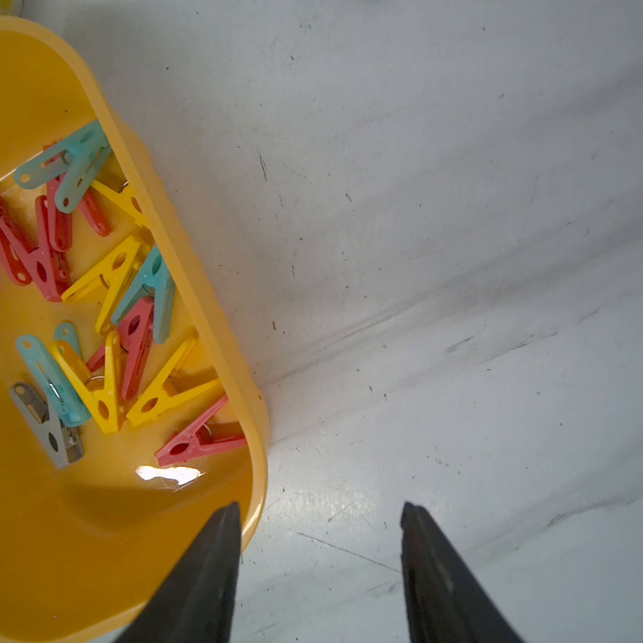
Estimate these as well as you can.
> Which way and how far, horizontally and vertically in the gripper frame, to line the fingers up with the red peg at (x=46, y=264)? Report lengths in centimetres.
To center the red peg at (x=46, y=264) on the tool axis, the gripper moves 16.0 centimetres left and 2.3 centimetres up.
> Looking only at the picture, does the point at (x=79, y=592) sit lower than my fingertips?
Yes.
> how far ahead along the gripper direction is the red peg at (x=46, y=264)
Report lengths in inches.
The forward offset of the red peg at (x=46, y=264) from the gripper's fingertips along the tool axis is 5.3 inches.
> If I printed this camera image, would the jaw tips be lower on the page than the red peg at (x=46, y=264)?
Yes.
